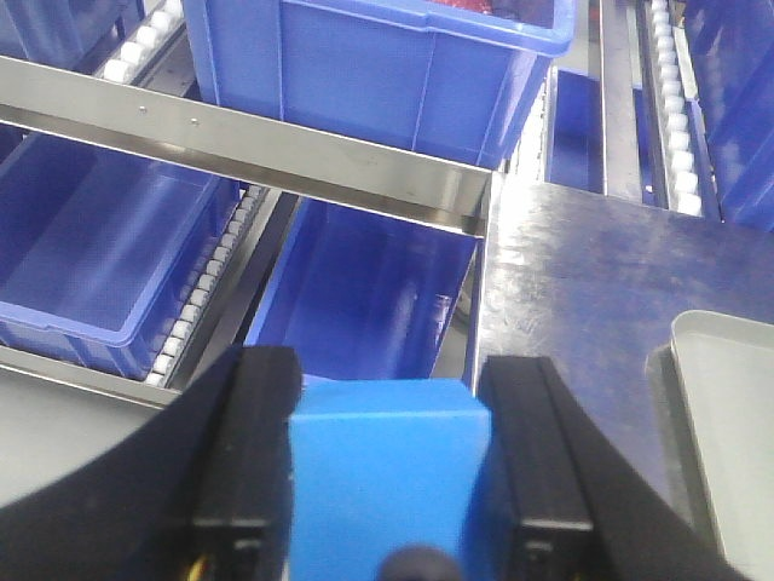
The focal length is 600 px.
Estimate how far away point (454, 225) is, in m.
0.649
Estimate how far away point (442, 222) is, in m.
0.648
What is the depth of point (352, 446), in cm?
9.3
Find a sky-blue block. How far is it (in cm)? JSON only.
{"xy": [387, 479], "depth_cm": 9.4}
